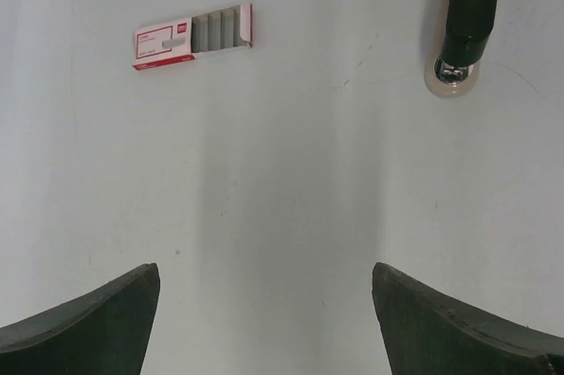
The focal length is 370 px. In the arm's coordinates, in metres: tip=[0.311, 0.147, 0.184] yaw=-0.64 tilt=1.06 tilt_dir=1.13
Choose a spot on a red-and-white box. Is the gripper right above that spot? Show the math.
Red-and-white box: at (196, 37)
Going straight down, the gripper lands at: (334, 274)
Error right in the image ≈ -0.121 m
Error up in the image ≈ 0.228 m
Image right, in the arm's axes = (cos(yaw), sin(yaw)) = (cos(-0.64), sin(-0.64)) = (0.802, -0.597)
Image up, in the arm's axes = (-sin(yaw), cos(yaw)) = (0.597, 0.802)
Move = error right × image right + error up × image up = -0.121 × (0.802, -0.597) + 0.228 × (0.597, 0.802) = (0.039, 0.255) m
New position = tip + move = (0.311, 0.147) + (0.039, 0.255) = (0.350, 0.402) m
Distance to move = √(0.039² + 0.255²) = 0.258 m
Lined up (within 0.02 m)? 0.258 ≥ 0.02, so no
